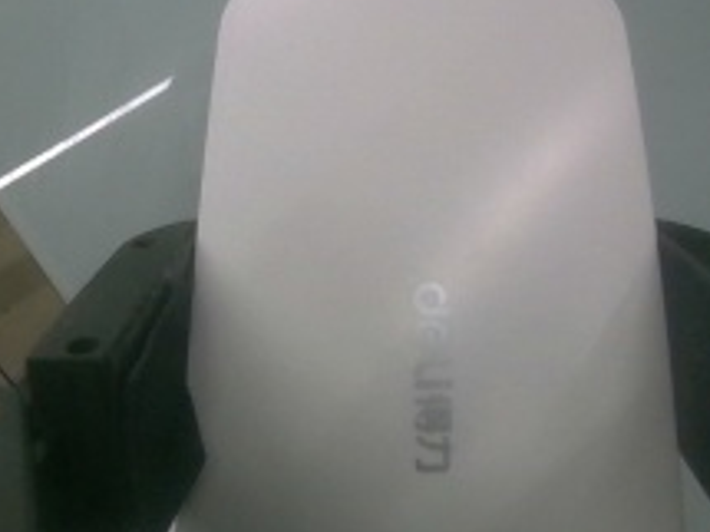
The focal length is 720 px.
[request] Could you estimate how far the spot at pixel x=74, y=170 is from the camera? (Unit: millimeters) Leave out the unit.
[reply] 112
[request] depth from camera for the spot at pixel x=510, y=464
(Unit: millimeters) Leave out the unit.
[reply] 80
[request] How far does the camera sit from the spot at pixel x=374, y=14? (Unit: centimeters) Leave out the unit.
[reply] 9
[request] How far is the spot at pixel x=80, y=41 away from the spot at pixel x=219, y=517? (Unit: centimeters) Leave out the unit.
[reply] 8
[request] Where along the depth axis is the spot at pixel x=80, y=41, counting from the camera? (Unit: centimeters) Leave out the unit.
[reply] 11
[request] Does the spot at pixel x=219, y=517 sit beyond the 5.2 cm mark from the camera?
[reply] yes
